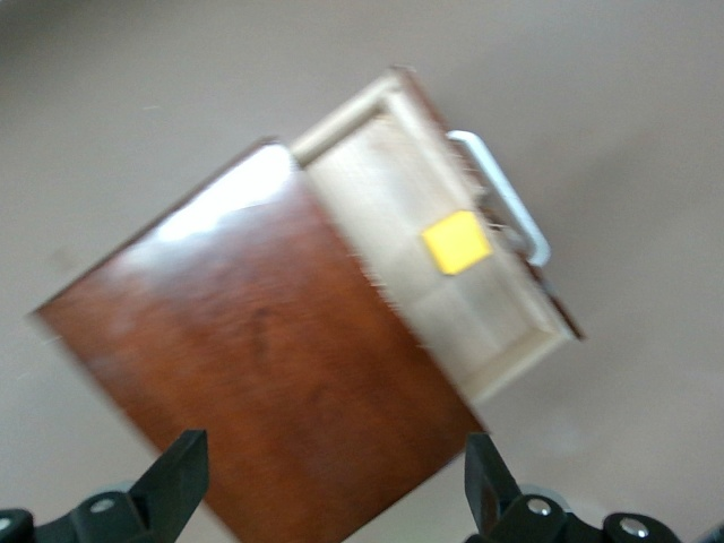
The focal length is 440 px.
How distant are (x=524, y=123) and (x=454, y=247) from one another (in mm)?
270

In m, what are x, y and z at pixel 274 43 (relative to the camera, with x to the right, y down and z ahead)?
(-0.116, -0.297, 0.555)

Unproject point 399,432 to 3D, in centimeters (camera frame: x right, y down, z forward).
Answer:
(3.2, 14.8, 41.4)

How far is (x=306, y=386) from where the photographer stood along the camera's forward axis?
39.9 cm

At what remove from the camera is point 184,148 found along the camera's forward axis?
0.56 m

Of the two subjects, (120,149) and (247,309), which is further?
(120,149)

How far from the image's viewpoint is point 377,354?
15.80 inches

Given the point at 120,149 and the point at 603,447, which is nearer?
the point at 120,149

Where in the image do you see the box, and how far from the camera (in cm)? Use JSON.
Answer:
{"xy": [259, 341], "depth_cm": 39.1}

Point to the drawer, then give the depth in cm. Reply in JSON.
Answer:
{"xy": [499, 328], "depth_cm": 50.5}

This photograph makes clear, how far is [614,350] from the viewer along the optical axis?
0.65m

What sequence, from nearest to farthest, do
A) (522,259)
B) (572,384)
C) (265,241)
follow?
(265,241) < (522,259) < (572,384)

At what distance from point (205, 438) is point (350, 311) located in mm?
243

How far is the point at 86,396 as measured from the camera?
592 millimetres

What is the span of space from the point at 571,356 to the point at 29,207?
76.8 cm

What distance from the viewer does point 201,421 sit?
1.297 ft

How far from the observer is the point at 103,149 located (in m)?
0.55

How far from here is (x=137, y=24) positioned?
0.54 m

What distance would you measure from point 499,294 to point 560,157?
243 millimetres
